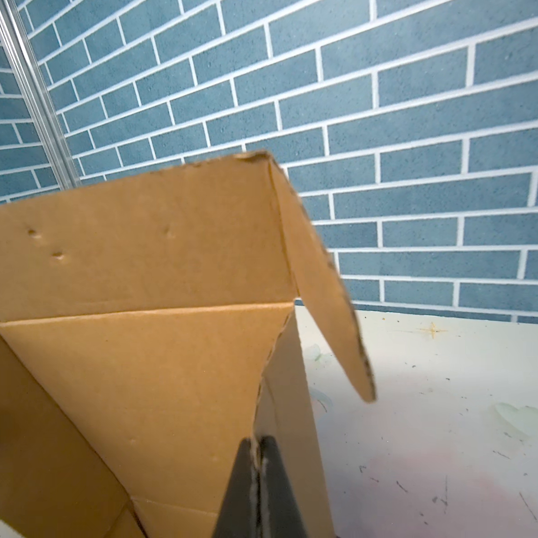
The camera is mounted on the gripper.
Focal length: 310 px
lateral/vertical alignment correction for the cardboard seen at (x=135, y=283)
Answer in centimeters. A rough figure will do. Don't use digits.
=> left: four centimetres / up: four centimetres
How far forward along the gripper's pointing direction does the cardboard seen at (x=135, y=283) sit relative to the gripper's fingertips, in centimeters? A rough figure will do. Don't use digits.
=> four centimetres
